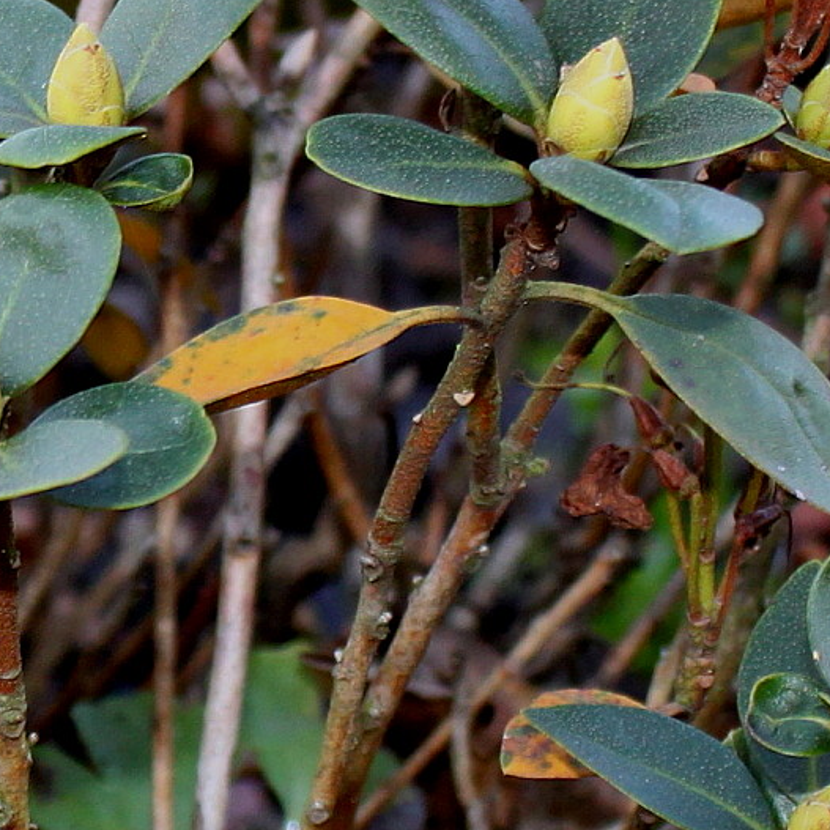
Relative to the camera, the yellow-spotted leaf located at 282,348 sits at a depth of 40.0 cm.
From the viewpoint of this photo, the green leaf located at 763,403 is 39.1 cm away.
